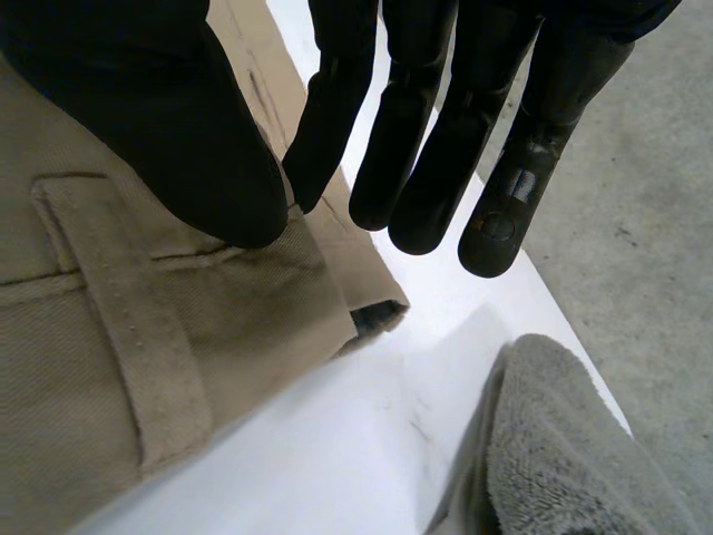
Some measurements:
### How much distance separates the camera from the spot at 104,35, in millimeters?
Roughly 60 mm

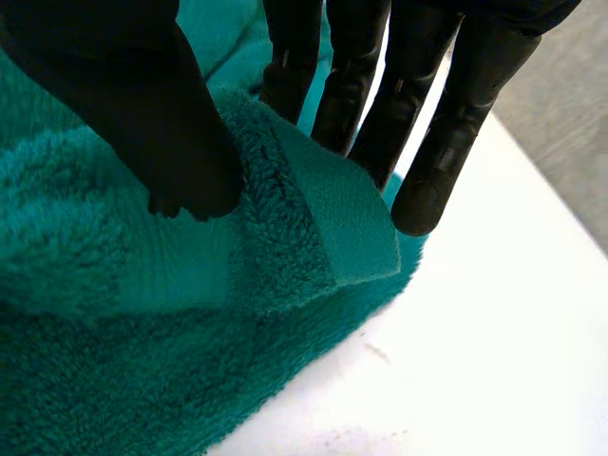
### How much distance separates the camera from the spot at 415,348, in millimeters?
Roughly 219 mm

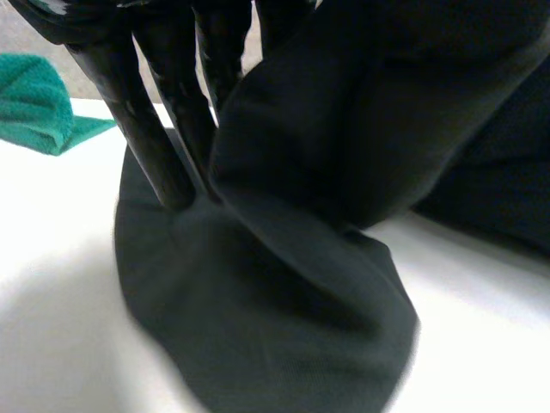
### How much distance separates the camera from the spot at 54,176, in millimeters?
Roughly 252 mm

